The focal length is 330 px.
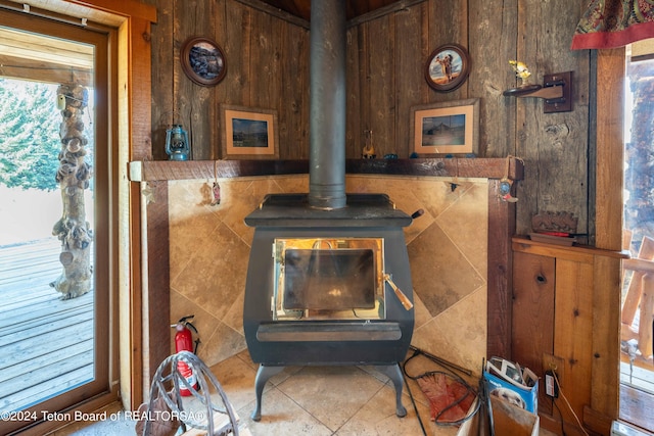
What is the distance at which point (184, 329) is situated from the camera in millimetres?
1707

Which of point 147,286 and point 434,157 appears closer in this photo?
point 147,286

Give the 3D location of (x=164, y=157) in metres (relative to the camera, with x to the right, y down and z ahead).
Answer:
(-0.84, -0.31, 1.72)

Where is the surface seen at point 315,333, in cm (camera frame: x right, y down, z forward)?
(-5, 48, 140)

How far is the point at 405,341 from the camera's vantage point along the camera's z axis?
144cm

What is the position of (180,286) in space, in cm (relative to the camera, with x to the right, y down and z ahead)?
(-77, 36, 175)

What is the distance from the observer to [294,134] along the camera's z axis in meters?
2.29

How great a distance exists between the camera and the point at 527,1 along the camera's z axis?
1584 mm

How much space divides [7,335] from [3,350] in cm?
7

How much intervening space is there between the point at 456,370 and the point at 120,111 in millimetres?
2189

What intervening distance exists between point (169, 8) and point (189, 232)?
1.13m

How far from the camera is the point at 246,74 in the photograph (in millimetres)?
2004

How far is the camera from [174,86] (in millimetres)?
1721

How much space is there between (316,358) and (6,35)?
1.91 metres

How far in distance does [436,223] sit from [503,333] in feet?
2.10

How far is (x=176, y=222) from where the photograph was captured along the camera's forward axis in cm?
171

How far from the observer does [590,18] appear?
135 cm

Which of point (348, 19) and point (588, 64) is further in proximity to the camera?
point (348, 19)

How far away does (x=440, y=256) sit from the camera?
187 cm

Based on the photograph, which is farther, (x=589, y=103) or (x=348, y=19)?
(x=348, y=19)

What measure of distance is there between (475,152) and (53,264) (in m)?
2.20
